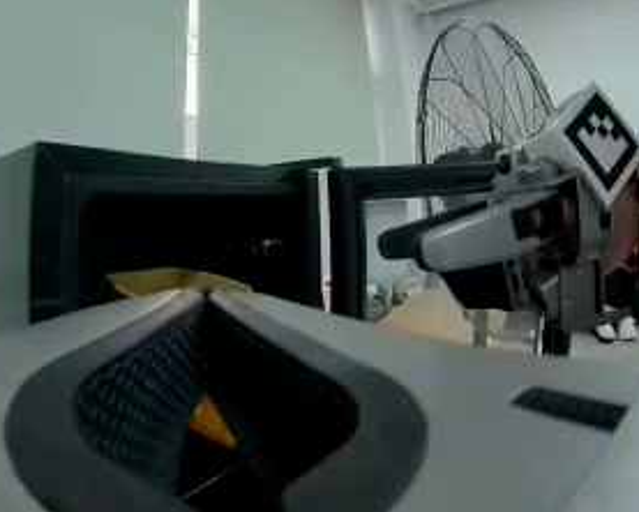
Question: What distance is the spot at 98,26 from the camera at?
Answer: roughly 2.1 ft

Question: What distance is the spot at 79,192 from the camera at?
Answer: roughly 0.7 ft

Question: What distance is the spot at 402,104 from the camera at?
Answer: roughly 7.5 ft

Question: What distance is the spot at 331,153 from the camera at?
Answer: roughly 5.8 ft

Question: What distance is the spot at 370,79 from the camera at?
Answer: roughly 7.3 ft

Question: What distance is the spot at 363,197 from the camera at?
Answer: roughly 1.5 ft

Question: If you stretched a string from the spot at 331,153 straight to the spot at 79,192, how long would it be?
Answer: roughly 5.4 ft

